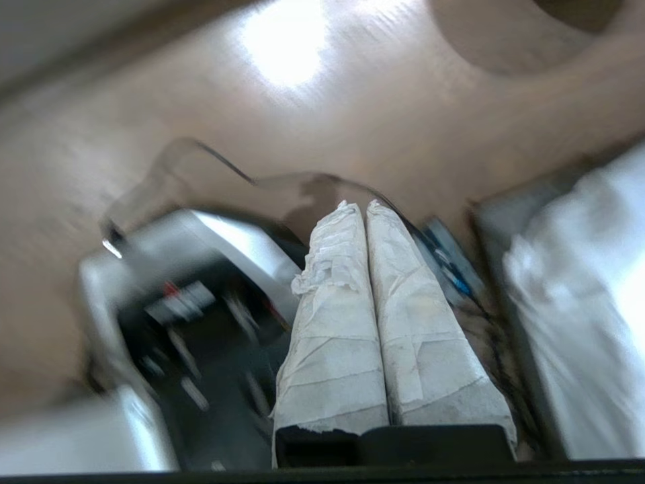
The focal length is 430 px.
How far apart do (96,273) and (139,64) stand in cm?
46.4

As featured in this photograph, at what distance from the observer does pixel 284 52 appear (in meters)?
0.95

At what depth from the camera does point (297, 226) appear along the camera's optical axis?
1.09 metres

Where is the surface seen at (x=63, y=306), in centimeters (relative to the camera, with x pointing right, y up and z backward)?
(-67.3, -16.9, -112.2)

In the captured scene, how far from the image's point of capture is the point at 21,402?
1.21m

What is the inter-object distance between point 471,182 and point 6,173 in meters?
1.11

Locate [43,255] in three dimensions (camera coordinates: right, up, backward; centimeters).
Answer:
(-69.5, -3.4, -107.6)

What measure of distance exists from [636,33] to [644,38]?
2.3 cm

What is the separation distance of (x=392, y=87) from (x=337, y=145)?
7.02 inches

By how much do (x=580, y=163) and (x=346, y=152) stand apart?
58.5cm

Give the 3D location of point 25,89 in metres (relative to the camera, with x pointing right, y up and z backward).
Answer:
(-0.657, 0.337, -0.955)

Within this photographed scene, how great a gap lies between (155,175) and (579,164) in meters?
1.04

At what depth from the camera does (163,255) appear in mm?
828

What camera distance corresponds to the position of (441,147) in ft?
3.39

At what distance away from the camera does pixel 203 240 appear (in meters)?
0.82

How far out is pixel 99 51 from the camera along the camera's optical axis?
937 millimetres

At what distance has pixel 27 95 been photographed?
0.96m

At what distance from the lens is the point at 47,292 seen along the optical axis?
3.634 feet
